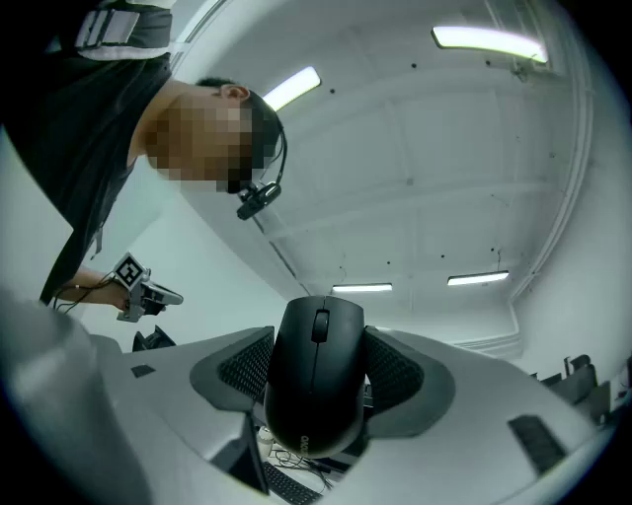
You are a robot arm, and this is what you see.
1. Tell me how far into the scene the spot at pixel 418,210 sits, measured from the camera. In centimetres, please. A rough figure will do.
207
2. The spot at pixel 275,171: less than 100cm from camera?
no
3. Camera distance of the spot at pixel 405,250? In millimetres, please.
2629
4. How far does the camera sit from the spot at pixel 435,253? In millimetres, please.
2466
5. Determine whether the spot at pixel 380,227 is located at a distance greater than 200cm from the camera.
yes
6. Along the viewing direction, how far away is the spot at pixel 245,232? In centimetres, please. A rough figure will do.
281
